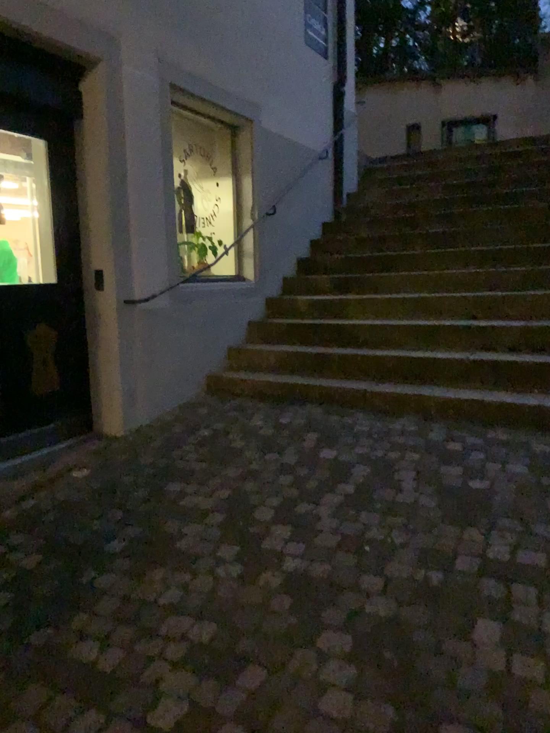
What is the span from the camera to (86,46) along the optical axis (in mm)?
3234

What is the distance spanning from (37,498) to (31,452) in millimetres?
359

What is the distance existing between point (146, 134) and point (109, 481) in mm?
2065

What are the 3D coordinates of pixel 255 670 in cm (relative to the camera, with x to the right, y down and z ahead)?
(-5, 90, 175)

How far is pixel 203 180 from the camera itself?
454 centimetres

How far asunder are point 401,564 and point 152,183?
2682 millimetres

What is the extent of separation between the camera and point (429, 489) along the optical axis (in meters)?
2.67

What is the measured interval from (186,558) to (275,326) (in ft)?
9.35

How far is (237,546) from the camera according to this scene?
2383 mm

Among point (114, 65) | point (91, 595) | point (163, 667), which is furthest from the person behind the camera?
point (114, 65)

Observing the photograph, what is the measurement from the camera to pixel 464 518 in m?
2.40

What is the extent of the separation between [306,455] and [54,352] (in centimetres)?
153

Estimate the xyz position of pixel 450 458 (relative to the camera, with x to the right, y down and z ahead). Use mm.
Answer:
(860, 488, 2967)

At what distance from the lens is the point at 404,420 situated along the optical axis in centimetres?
353

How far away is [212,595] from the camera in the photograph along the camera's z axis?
2.10m

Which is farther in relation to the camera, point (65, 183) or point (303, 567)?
point (65, 183)

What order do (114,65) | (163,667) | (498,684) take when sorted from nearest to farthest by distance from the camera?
1. (498,684)
2. (163,667)
3. (114,65)

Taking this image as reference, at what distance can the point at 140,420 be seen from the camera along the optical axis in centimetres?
379

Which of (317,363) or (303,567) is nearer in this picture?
(303,567)

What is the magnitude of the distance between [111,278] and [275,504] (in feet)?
5.42

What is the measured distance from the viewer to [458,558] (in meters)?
2.15

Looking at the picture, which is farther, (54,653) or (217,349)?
(217,349)

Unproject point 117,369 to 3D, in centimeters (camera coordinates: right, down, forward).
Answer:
(-92, 6, 355)
